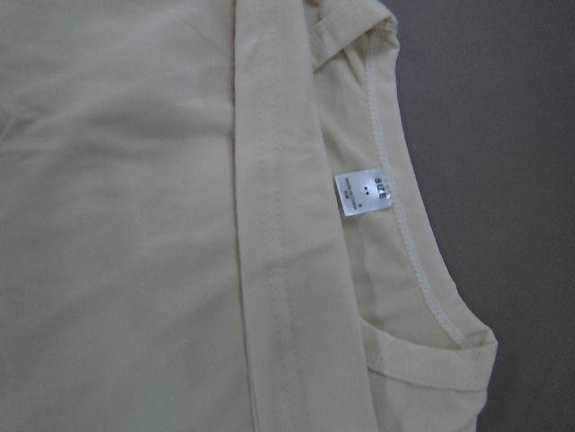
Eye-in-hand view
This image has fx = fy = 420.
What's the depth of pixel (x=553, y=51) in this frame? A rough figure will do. 0.23 meters.
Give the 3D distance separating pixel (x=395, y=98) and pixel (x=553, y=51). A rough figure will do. 0.10 meters.
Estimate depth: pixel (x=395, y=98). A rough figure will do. 0.21 meters.
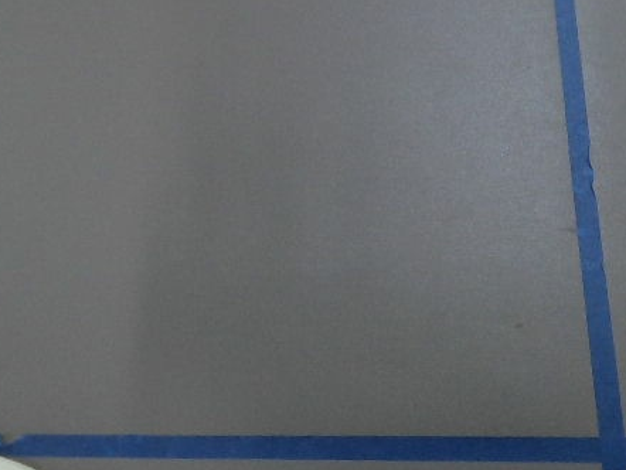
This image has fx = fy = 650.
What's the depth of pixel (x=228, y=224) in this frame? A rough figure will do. 0.32 meters.
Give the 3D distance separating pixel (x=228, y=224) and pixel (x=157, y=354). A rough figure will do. 0.07 meters.
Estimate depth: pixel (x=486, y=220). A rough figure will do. 0.30 meters.
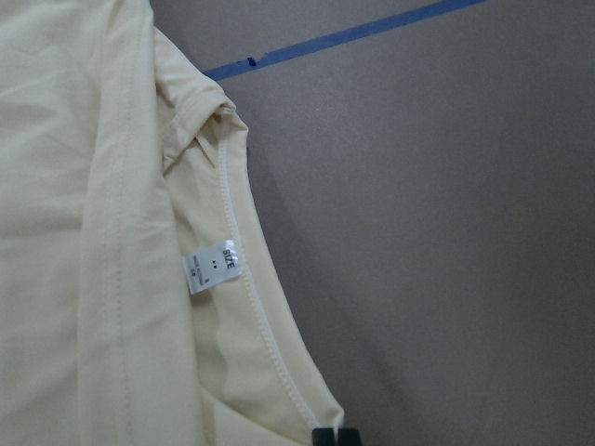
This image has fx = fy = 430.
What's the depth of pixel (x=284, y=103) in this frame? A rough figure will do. 0.25 meters.
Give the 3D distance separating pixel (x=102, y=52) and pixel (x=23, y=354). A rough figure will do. 0.17 meters.
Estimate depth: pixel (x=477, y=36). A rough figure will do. 0.27 meters.
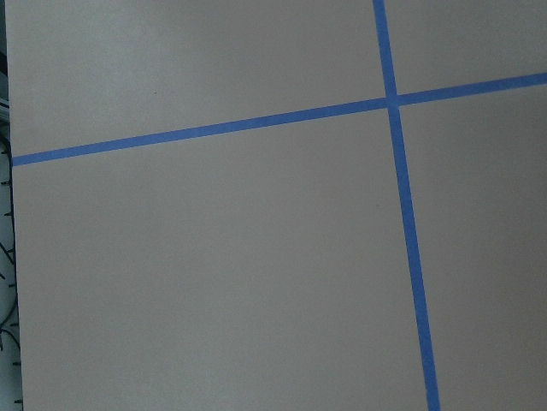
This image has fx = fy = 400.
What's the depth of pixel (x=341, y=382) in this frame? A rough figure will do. 0.35 meters.
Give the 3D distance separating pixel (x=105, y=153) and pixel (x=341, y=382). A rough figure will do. 0.32 meters.
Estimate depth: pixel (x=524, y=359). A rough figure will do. 0.33 meters.
